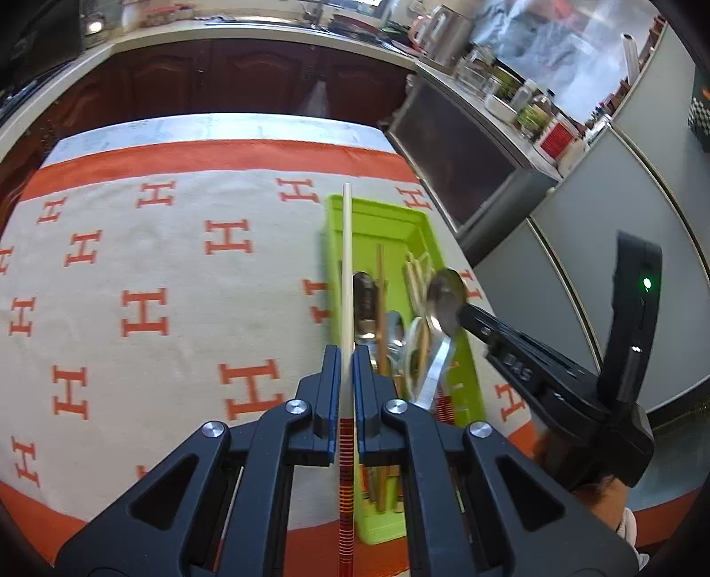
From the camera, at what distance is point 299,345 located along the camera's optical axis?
8.64 inches

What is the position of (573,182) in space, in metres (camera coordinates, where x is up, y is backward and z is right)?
(0.211, -0.417, 0.495)

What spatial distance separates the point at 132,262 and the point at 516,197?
2.482 ft

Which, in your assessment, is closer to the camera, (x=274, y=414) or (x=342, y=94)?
(x=274, y=414)

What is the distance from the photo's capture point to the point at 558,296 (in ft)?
1.579

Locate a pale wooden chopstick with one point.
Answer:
(347,266)

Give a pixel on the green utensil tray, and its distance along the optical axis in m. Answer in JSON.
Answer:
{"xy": [377, 213], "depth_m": 0.287}

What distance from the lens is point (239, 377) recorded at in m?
0.189

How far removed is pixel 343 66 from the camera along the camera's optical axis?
0.739m

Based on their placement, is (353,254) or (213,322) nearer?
(213,322)

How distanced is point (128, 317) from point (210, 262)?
0.308 feet

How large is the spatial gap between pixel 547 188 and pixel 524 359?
660 mm

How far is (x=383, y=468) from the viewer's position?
0.569 feet

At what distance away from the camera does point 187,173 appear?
0.277 m

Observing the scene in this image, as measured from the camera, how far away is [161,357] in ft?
0.568

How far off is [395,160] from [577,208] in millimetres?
419

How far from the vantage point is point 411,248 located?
0.313 m

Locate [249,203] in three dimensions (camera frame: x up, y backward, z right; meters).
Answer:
(0.084, -0.282, -0.110)

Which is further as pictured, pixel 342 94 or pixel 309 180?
pixel 342 94
